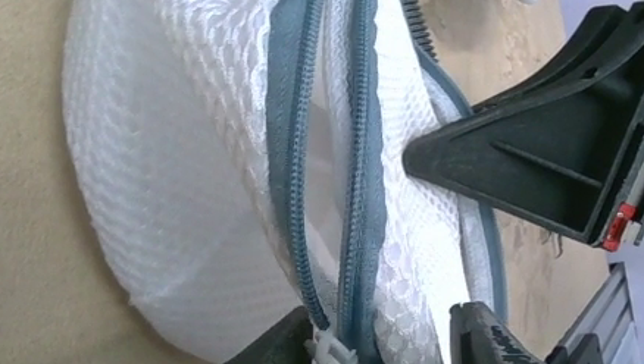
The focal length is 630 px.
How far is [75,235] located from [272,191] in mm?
72

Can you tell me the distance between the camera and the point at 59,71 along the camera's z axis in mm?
179

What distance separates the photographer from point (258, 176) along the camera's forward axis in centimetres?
12.9

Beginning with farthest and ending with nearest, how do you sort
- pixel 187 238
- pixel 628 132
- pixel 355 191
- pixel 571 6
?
1. pixel 571 6
2. pixel 628 132
3. pixel 187 238
4. pixel 355 191

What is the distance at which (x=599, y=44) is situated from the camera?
10.04 inches

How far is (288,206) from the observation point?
0.126 metres

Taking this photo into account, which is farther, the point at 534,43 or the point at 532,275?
the point at 534,43

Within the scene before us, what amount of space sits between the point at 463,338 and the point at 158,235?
8.5 centimetres

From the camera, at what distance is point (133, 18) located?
15.8 centimetres

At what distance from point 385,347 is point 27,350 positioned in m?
0.088

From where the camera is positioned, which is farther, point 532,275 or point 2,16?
point 532,275

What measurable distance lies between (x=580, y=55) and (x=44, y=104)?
0.202 meters

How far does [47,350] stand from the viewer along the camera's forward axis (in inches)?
6.41

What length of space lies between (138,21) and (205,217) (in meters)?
0.049

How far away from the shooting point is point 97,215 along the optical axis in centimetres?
17.0

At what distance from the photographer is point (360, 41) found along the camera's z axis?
13.9 cm

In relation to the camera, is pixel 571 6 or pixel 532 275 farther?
pixel 571 6

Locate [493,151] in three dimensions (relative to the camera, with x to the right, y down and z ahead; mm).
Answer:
(67, -12, 239)

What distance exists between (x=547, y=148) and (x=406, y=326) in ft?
0.464

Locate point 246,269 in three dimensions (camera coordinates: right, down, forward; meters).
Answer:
(-0.018, 0.022, 0.163)

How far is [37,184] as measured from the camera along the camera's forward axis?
16.9cm

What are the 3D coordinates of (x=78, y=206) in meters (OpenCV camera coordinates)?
(-0.063, 0.007, 0.177)

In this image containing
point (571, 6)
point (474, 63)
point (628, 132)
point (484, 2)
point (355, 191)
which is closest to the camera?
point (355, 191)
